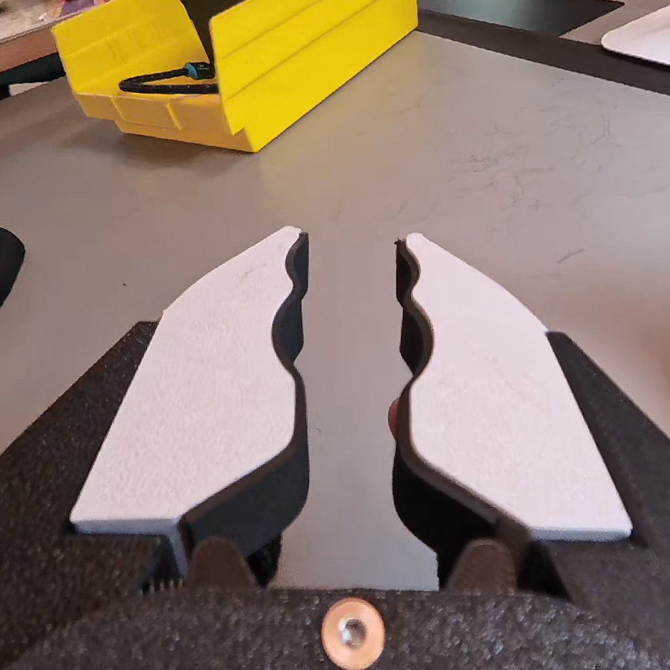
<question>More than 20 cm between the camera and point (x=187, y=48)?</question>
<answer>yes</answer>
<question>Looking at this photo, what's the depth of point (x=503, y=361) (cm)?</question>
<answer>8.7 cm</answer>
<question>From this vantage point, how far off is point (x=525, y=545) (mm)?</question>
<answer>65 mm</answer>
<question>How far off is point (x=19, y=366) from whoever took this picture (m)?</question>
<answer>0.291 m</answer>
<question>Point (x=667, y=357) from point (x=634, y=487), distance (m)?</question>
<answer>0.156 m</answer>
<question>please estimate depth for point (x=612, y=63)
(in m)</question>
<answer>0.362 m</answer>
